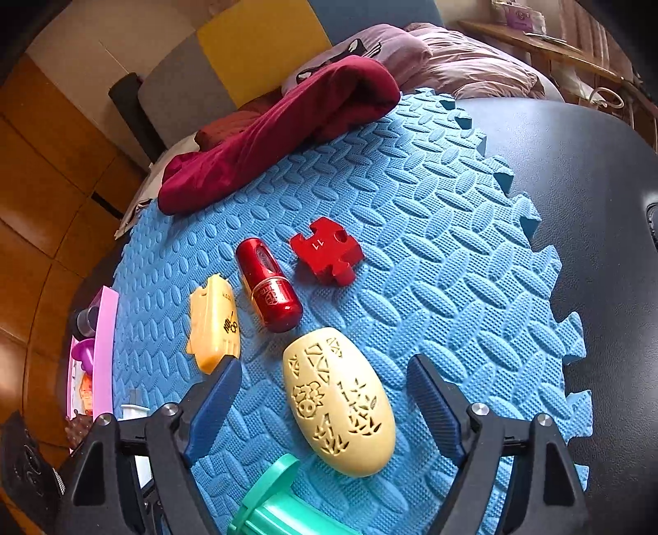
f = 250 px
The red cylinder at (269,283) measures 1.0 in across.
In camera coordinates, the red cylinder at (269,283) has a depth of 5.7 in.
